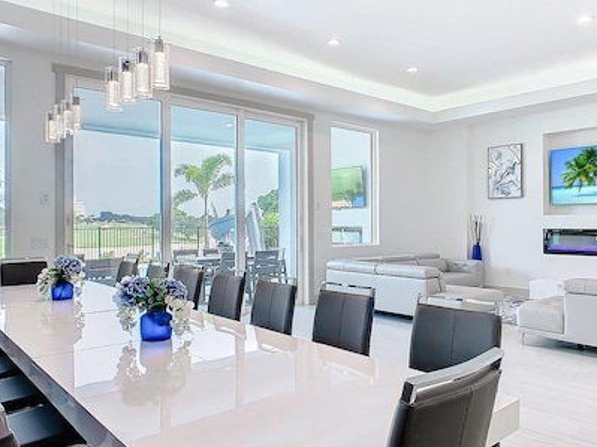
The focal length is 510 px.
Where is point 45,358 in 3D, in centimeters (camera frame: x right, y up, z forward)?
(-92, -49, 187)

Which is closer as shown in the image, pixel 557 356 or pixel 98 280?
pixel 557 356

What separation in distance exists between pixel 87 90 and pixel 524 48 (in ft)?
16.2

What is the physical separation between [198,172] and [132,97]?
3.63 meters

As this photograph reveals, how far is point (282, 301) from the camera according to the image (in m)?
2.74

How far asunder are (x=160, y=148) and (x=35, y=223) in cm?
162

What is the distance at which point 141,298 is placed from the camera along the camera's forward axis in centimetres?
211

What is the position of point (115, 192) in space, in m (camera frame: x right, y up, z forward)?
(-1.97, 0.34, 5.55)

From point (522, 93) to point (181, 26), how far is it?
4914 mm

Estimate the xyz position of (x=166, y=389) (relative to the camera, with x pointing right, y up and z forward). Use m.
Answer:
(-0.39, -0.49, 1.50)

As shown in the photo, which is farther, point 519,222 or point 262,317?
point 519,222

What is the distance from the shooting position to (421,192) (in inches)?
355

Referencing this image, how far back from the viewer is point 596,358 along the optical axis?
4.37 metres

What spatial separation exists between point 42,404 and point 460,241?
25.1 ft

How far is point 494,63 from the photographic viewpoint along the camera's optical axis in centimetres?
647

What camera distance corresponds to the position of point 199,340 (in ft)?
7.13

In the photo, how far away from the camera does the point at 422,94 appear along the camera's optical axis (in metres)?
8.15

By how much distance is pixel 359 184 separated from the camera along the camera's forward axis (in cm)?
821

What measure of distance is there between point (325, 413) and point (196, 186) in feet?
17.2

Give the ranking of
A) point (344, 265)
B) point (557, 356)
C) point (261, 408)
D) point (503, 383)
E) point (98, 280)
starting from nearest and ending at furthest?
point (261, 408)
point (503, 383)
point (557, 356)
point (98, 280)
point (344, 265)

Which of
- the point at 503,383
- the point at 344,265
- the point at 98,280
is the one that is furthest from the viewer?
the point at 344,265

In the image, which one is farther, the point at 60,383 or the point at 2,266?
the point at 2,266

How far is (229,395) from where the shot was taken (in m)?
1.44
